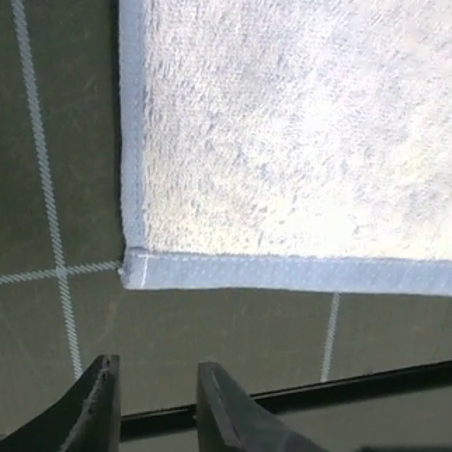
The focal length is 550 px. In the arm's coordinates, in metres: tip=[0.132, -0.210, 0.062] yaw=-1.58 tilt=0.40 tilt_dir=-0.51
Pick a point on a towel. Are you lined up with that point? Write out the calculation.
Towel: at (341, 128)
Where the gripper would land: (127, 281)
Gap right in the image ~ 0.072 m
Gap up in the image ~ 0.051 m
Image right, in the arm's axes = (cos(yaw), sin(yaw)) = (cos(-1.58), sin(-1.58)) = (-0.009, -1.000)
Image up, in the arm's axes = (-sin(yaw), cos(yaw)) = (1.000, -0.009)
Move = gap right * image right + gap up * image up = 0.072 * (-0.009, -1.000) + 0.051 * (1.000, -0.009) = (0.050, -0.072) m
Goal = tip + move = (0.132, -0.210) + (0.050, -0.072) = (0.182, -0.282) m
Distance to move = sqrt(0.050**2 + (-0.072)**2) = 0.088 m
Lined up (within 0.02 m)? 0.088 >= 0.02, so no
